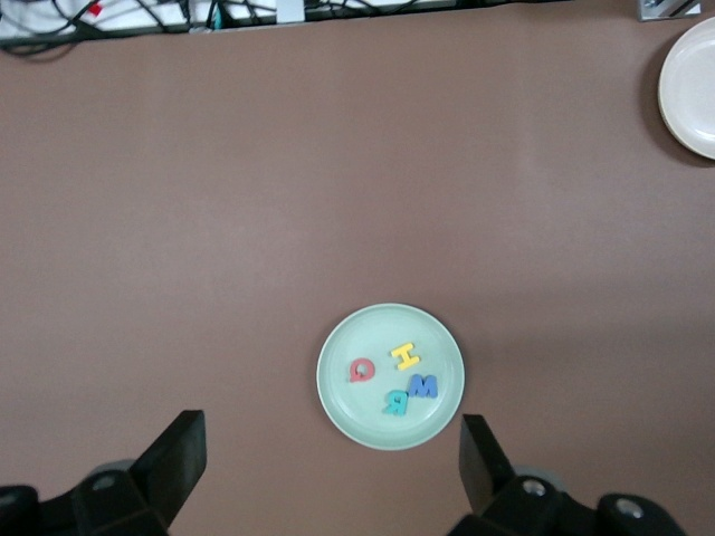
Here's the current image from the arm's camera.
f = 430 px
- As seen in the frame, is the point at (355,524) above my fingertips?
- No.
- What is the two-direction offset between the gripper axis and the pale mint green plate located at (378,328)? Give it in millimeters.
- 33mm to the right, 55mm down.
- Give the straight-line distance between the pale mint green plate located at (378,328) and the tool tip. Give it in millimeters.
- 445mm.
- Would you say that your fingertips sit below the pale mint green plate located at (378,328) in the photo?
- Yes.
